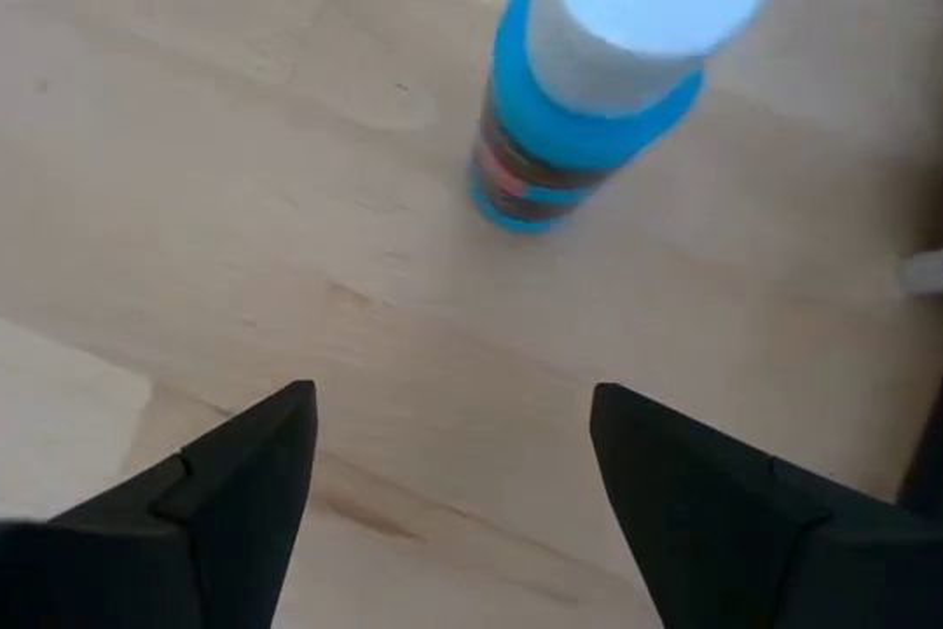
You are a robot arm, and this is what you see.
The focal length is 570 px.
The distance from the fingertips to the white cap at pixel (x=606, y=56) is 0.07 metres.
